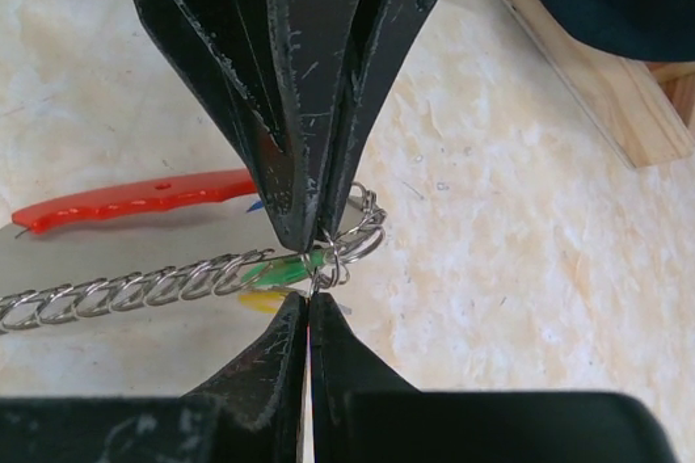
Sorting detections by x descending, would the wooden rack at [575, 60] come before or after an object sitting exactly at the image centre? Before
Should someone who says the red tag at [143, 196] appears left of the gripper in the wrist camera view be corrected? No
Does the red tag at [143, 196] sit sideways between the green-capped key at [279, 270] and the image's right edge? No
